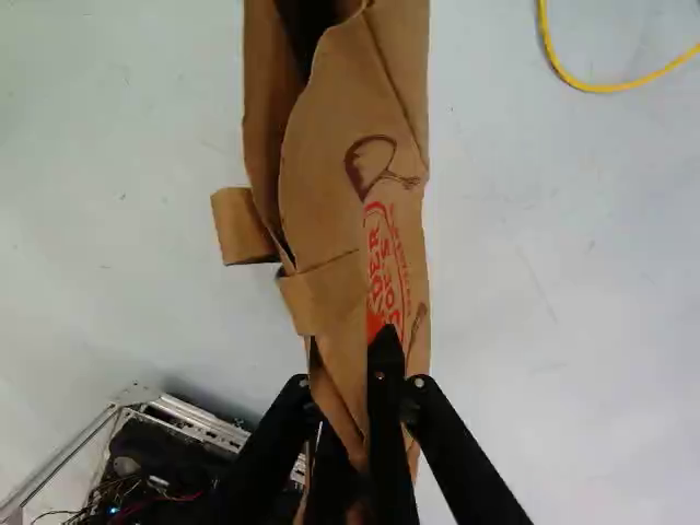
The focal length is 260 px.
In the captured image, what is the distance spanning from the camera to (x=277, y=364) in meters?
0.57

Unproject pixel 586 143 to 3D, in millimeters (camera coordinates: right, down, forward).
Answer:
(395, -227, 444)

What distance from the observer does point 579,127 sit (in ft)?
1.43

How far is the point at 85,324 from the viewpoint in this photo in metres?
0.52

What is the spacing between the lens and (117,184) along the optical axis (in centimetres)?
44.4

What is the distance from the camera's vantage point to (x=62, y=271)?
1.589 ft

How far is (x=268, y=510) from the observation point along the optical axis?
0.10 m

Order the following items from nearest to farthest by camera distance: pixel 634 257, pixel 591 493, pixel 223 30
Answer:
pixel 223 30 < pixel 634 257 < pixel 591 493

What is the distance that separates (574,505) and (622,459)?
195 mm

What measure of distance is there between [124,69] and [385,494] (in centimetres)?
62.9

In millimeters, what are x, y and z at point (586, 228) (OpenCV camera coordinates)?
(430, -88, 489)

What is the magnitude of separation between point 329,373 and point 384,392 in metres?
0.03

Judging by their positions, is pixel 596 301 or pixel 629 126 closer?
pixel 629 126

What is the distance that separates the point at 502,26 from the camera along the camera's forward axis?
39.1cm

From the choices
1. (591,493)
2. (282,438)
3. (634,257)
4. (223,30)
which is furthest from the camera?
(591,493)

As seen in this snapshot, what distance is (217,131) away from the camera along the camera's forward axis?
425mm

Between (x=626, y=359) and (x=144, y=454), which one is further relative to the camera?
(x=626, y=359)

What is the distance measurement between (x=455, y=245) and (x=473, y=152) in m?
0.16

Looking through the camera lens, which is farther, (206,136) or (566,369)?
(566,369)

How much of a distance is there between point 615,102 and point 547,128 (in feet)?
0.41

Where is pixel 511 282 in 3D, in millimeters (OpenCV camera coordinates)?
(301, 17, 519)

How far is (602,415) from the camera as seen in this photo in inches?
24.66

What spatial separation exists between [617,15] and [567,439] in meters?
0.88
